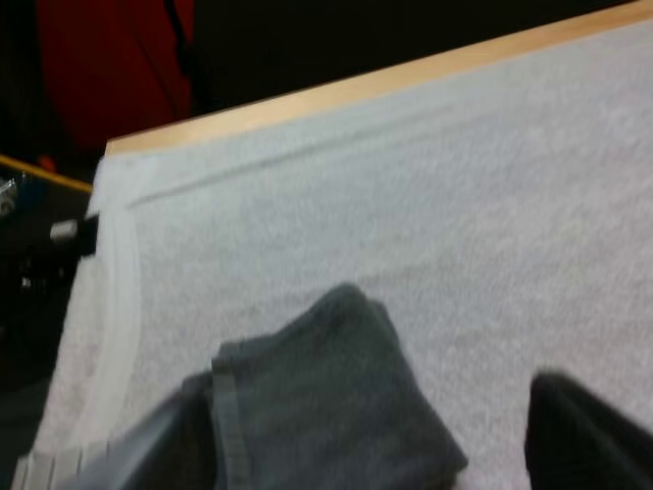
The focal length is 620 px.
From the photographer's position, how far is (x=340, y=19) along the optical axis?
103.0cm

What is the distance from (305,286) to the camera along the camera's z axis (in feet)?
1.665

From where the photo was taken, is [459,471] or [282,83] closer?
[459,471]

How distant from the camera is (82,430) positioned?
0.443 m

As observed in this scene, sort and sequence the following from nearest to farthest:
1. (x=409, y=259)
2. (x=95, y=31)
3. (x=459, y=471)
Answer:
(x=459, y=471), (x=409, y=259), (x=95, y=31)

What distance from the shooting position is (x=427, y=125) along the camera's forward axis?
0.626 meters

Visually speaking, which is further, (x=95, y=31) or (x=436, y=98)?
(x=95, y=31)

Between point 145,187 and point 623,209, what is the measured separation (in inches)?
17.88

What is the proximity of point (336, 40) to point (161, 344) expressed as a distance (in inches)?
28.52

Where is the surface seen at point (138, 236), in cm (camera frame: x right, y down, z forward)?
(-19.0, -1.8, 59.3)

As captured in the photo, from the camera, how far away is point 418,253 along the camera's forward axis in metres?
0.506

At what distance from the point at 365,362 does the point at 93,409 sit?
20.5 cm

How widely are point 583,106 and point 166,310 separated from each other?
1.381 feet

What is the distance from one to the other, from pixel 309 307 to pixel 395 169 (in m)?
0.172

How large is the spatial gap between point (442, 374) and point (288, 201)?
24.7 centimetres

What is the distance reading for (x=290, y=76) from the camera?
1097 mm

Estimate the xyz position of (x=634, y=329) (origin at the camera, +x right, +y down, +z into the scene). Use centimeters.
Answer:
(19.7, 4.9, 41.7)

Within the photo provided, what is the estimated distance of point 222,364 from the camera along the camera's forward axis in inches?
16.71

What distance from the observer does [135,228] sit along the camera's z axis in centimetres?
60.4

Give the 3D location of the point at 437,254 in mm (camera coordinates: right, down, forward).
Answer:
(80, -1, 501)

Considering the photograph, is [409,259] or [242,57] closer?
[409,259]

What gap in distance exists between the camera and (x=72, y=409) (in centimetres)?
45.8

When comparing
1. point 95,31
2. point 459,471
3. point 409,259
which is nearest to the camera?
point 459,471
